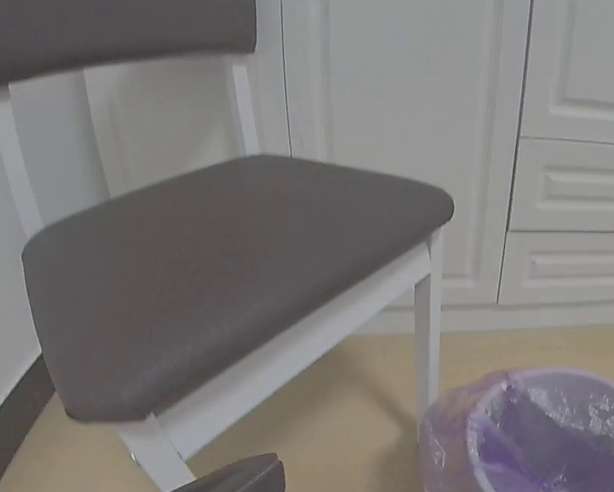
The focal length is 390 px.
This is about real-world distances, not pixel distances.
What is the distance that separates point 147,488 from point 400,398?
0.477 metres

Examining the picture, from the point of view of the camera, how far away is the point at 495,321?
79.5 cm

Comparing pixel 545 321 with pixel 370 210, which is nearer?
pixel 370 210

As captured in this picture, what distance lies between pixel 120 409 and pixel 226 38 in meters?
0.523

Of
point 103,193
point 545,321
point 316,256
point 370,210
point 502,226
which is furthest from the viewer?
point 103,193

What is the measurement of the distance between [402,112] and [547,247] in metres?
0.397

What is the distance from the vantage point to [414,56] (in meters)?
0.590

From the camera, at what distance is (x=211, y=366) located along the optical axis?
234mm

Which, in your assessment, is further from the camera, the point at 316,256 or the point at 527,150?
the point at 527,150

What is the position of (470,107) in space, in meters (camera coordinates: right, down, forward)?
(0.259, -0.239, 0.603)

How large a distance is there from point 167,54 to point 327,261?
0.415 m

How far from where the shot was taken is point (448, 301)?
788 millimetres

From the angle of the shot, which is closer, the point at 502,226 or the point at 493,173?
the point at 493,173

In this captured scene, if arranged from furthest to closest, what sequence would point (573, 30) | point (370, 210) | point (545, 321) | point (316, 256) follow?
point (545, 321)
point (573, 30)
point (370, 210)
point (316, 256)

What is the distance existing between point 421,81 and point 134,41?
425mm

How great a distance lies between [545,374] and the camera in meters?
0.382

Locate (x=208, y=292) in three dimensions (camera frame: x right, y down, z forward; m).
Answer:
(-0.068, 0.030, 0.277)

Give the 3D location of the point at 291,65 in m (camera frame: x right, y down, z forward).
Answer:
(-0.039, -0.295, 0.642)

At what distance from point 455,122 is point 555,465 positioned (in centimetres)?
55.1

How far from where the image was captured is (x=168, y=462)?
25.3cm

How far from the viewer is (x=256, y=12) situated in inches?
24.09

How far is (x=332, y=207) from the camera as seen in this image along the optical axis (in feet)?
1.280

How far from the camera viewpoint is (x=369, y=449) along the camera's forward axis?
1.981ft
